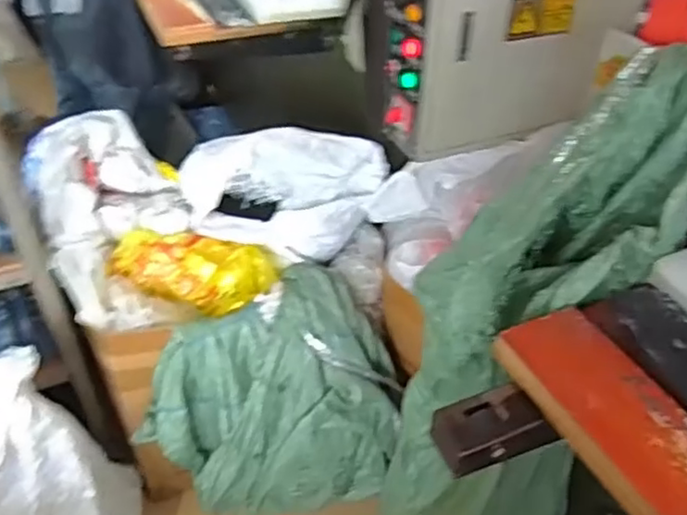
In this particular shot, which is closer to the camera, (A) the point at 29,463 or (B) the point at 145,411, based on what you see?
(A) the point at 29,463

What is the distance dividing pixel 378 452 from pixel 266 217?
1.839 ft

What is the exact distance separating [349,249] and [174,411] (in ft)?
1.707

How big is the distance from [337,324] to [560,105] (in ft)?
2.129

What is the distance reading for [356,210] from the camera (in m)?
1.461

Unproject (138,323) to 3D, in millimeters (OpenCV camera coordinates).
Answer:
(-420, 139, 1365)

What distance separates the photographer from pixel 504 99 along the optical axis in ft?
4.223

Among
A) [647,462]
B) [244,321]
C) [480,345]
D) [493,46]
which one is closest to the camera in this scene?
[647,462]

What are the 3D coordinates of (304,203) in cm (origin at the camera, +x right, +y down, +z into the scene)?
(-8.2, -11.3, 141.1)

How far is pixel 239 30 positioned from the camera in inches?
58.05

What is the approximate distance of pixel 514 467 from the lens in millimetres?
1055

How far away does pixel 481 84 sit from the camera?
1246mm

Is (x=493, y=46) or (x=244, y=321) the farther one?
(x=244, y=321)

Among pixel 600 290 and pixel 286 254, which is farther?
pixel 286 254

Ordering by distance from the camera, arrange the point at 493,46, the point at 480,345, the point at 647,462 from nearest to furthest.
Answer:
the point at 647,462
the point at 480,345
the point at 493,46

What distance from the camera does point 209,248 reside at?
138.5cm

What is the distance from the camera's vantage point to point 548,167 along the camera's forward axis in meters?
0.760

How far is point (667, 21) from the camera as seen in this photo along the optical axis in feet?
2.588

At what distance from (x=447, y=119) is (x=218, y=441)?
825 millimetres

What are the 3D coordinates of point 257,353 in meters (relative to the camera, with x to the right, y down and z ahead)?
(-0.177, 0.203, 1.355)

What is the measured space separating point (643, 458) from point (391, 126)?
90.0 cm

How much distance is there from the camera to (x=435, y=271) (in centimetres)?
83.7

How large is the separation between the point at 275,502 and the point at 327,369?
0.331 metres
